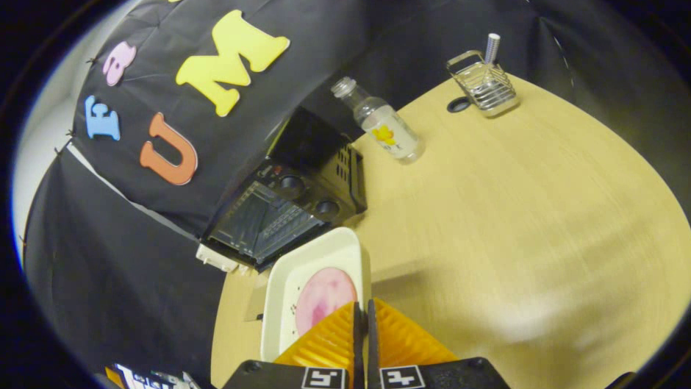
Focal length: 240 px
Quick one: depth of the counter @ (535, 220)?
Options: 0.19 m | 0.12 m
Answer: 0.19 m
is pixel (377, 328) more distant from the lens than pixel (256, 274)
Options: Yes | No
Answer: No
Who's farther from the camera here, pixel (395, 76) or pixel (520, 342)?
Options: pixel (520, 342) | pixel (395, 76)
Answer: pixel (395, 76)
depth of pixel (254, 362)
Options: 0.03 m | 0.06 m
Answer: 0.06 m
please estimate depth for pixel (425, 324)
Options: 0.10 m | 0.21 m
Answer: 0.21 m
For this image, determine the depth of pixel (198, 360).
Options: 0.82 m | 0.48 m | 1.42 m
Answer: 0.82 m
